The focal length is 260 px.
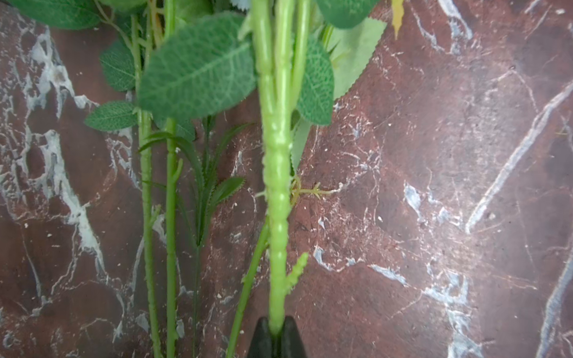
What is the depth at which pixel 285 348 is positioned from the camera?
0.248 ft

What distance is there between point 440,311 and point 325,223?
3.17 inches

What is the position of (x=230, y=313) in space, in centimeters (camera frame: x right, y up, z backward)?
(-3.9, -8.8, -17.7)

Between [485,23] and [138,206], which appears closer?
[485,23]

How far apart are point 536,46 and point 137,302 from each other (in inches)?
11.43

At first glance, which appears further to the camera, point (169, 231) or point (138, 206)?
point (138, 206)

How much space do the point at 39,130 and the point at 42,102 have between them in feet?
0.068

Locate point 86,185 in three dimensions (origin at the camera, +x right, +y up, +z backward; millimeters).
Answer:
(-156, -4, -193)

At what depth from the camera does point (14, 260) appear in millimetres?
211

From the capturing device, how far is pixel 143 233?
0.585 feet

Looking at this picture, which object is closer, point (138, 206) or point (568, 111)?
point (568, 111)

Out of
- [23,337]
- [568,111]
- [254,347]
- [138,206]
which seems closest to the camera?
[254,347]

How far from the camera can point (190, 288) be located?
18.1 cm

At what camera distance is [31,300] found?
0.210 metres

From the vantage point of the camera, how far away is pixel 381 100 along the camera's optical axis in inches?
5.99

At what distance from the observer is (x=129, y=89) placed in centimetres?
17.9

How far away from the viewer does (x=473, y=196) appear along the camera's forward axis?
5.76 inches

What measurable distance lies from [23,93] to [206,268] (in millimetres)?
202

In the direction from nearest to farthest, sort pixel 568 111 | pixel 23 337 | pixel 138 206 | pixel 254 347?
1. pixel 254 347
2. pixel 568 111
3. pixel 138 206
4. pixel 23 337

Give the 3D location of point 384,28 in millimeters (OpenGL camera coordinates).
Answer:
(55, 80, -148)

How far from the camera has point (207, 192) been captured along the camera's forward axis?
0.165m

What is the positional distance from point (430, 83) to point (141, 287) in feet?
0.761

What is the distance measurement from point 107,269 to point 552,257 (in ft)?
0.941
